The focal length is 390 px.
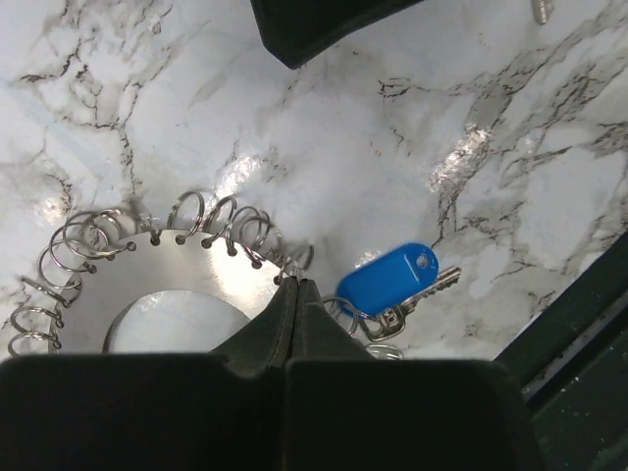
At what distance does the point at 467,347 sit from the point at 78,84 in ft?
0.698

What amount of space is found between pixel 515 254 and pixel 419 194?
0.176 feet

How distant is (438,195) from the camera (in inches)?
6.76

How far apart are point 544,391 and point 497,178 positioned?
0.114m

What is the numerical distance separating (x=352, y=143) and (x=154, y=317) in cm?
12.3

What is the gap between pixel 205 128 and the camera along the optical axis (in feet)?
0.545

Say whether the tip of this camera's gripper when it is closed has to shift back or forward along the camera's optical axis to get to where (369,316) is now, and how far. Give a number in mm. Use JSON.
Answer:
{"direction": "forward", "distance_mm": 30}

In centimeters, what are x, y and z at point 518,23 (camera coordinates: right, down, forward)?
(8.4, -9.0, 15.8)

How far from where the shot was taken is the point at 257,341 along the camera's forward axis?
86mm

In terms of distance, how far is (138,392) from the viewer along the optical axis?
3.2 centimetres

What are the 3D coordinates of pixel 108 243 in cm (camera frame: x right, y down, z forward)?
(-9.6, 0.2, 17.6)

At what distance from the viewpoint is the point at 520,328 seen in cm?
18.4

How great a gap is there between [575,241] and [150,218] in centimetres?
19.5

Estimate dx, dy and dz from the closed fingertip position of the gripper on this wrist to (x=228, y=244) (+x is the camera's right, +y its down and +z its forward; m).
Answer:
(-0.034, -0.017, 0.026)

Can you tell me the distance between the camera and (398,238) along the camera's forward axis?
6.91 inches

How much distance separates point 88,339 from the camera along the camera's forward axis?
0.185 metres

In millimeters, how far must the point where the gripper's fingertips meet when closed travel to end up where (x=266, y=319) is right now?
48

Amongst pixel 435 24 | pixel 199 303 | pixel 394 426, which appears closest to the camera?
pixel 394 426

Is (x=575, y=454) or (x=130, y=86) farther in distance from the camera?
(x=575, y=454)

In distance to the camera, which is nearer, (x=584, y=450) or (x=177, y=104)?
(x=177, y=104)

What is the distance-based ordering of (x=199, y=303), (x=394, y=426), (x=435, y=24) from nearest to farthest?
(x=394, y=426) → (x=435, y=24) → (x=199, y=303)

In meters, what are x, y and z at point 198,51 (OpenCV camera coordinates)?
(-0.050, -0.079, 0.160)

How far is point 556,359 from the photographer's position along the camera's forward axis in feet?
0.628

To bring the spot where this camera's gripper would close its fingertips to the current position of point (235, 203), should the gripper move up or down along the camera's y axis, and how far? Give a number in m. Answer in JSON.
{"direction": "up", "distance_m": 0.035}

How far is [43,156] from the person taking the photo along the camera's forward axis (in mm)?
168

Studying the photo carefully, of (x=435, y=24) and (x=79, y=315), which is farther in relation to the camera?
(x=79, y=315)

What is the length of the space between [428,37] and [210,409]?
16.8 centimetres
